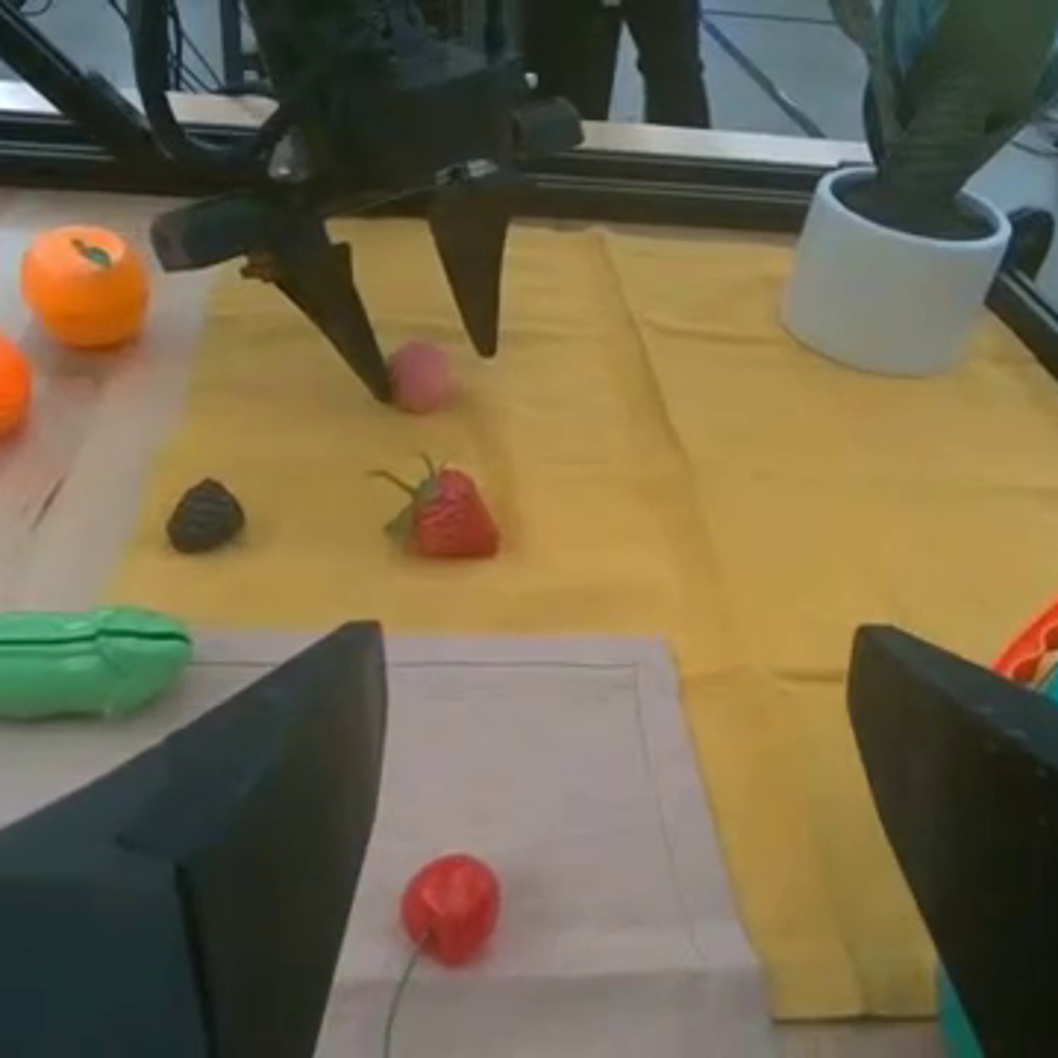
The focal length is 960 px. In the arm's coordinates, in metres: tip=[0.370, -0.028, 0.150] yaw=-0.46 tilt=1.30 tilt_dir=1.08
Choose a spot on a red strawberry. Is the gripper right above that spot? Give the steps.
Red strawberry: at (445, 524)
Spot straight below the gripper: below the picture
Offset right in the picture ≈ -0.019 m
Offset up in the picture ≈ 0.203 m
Picture right, in the arm's axes = (cos(yaw), sin(yaw)) = (cos(-0.46), sin(-0.46)) = (0.896, -0.444)
Picture up, in the arm's axes = (-sin(yaw), cos(yaw)) = (0.444, 0.896)
Move = offset right × picture right + offset up × picture up = -0.019 × (0.896, -0.444) + 0.203 × (0.444, 0.896) = (0.073, 0.190) m
Target = tip + move = (0.370, -0.028) + (0.073, 0.190) = (0.443, 0.162) m
Distance to move = √(0.073² + 0.190²) = 0.204 m
Lined up (within 0.02 m)? 0.204 ≥ 0.02, so no
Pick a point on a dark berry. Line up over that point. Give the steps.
Dark berry: at (204, 518)
Spot straight below the gripper: below the picture
Offset right in the picture ≈ -0.105 m
Offset up in the picture ≈ 0.200 m
Picture right, in the arm's axes = (cos(yaw), sin(yaw)) = (cos(-0.46), sin(-0.46)) = (0.896, -0.444)
Picture up, in the arm's axes = (-sin(yaw), cos(yaw)) = (0.444, 0.896)
Move = offset right × picture right + offset up × picture up = -0.105 × (0.896, -0.444) + 0.200 × (0.444, 0.896) = (-0.005, 0.226) m
Target = tip + move = (0.370, -0.028) + (-0.005, 0.226) = (0.365, 0.198) m
Distance to move = √((-0.005)² + 0.226²) = 0.226 m
Already lined up (within 0.02 m)? 0.226 ≥ 0.02, so no
